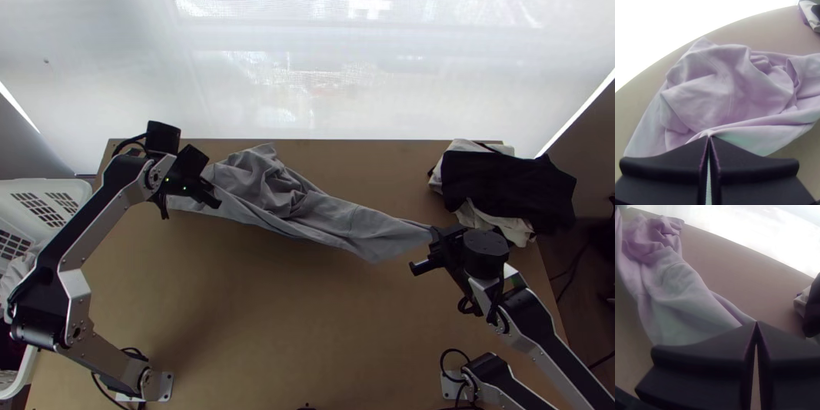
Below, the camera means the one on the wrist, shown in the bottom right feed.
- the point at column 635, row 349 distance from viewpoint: 10 inches
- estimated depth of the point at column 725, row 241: 19 inches
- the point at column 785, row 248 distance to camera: 22 inches
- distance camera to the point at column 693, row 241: 18 inches
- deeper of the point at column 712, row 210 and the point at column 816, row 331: the point at column 712, row 210
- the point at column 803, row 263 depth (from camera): 22 inches
